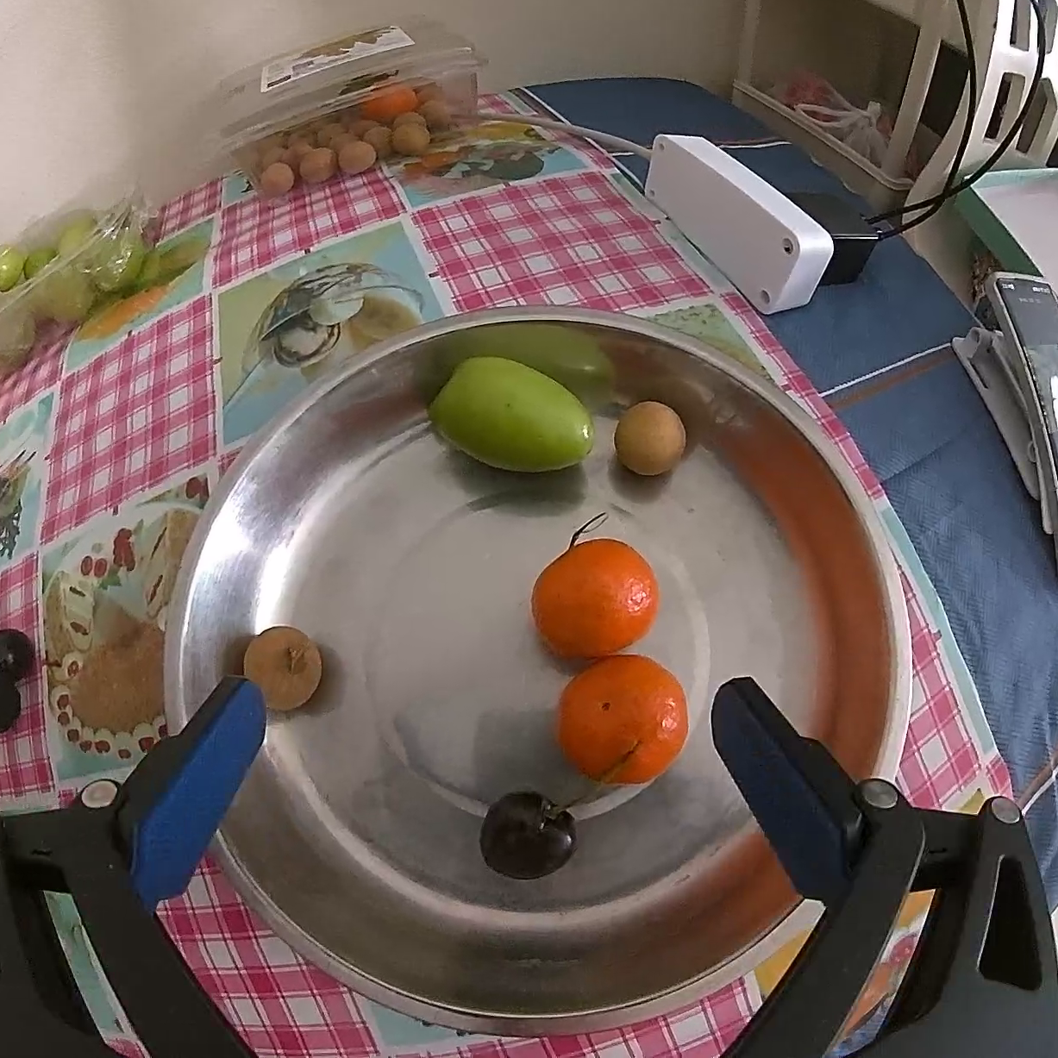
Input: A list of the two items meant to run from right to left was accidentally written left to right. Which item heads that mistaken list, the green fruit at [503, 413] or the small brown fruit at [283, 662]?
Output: The small brown fruit
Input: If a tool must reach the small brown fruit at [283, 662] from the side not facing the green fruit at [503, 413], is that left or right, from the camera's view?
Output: Left
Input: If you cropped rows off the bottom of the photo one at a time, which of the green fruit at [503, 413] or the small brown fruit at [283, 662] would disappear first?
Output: The small brown fruit
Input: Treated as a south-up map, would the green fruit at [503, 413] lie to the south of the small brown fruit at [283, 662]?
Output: Yes
